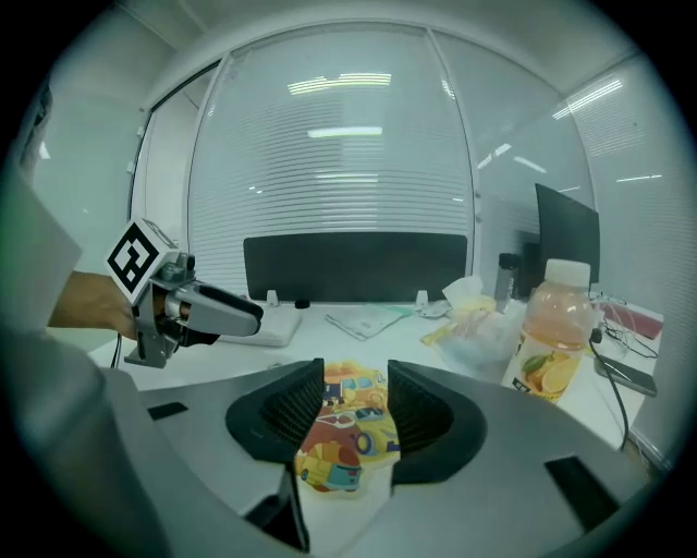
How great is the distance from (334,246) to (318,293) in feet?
0.577

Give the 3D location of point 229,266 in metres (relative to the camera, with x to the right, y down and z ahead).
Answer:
(-0.506, -0.053, 0.594)

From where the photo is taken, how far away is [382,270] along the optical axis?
544 millimetres

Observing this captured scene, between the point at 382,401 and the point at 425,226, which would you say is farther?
the point at 425,226

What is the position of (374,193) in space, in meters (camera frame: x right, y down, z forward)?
(0.082, -0.298, 0.529)

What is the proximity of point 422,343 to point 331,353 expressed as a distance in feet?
0.647

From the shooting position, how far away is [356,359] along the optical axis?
0.294 metres

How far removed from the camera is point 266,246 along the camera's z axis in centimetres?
54.9

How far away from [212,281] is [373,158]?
0.835 metres

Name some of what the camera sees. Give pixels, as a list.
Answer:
- orange drink bottle [553,332]

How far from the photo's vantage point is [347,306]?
565 millimetres

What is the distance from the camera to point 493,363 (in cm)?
18.9

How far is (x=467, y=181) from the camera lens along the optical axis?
49.9cm

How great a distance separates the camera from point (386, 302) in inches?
22.37

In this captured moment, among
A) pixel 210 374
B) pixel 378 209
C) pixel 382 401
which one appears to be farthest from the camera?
pixel 378 209

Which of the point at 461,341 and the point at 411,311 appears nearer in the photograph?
the point at 461,341

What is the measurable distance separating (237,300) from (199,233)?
0.671 m

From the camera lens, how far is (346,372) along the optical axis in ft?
0.845
